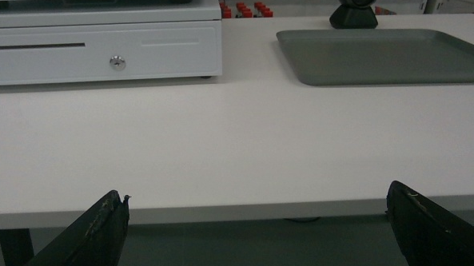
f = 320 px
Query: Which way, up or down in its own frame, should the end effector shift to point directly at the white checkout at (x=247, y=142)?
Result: down
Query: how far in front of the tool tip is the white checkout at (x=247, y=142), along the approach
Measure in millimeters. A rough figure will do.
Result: ~231 millimeters
